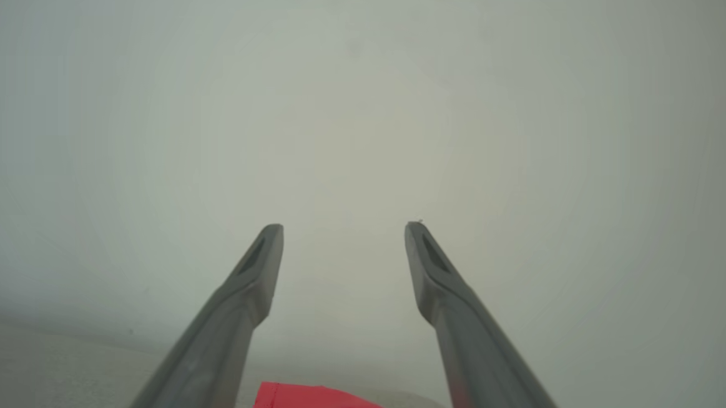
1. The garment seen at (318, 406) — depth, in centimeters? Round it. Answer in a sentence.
Along the camera's viewing axis, the garment seen at (318, 406) is 28 cm out.
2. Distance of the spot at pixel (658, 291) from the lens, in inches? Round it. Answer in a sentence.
The spot at pixel (658, 291) has a depth from the camera of 20 in.
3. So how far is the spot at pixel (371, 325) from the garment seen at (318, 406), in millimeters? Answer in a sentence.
The distance of the spot at pixel (371, 325) from the garment seen at (318, 406) is about 247 mm.
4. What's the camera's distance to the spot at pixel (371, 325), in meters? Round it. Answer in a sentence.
Measured from the camera, the spot at pixel (371, 325) is 0.52 m away.
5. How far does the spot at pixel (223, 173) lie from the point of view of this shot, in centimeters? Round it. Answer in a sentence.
Looking through the camera, the spot at pixel (223, 173) is about 44 cm away.
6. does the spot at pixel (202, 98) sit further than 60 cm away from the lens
no
